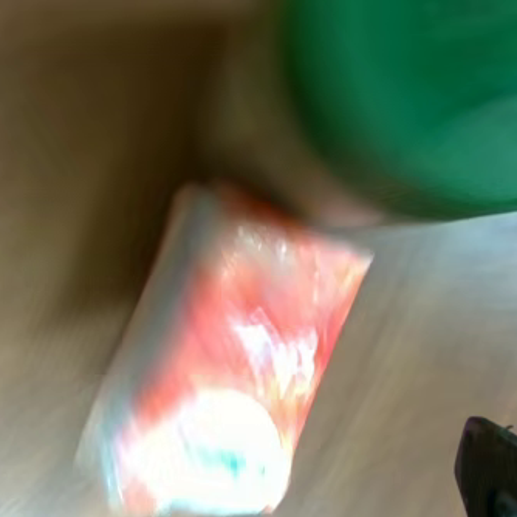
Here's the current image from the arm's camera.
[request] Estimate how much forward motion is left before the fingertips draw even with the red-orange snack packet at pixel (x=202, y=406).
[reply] Estimated 30 millimeters.
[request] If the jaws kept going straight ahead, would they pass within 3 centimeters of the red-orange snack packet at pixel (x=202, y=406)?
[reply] yes
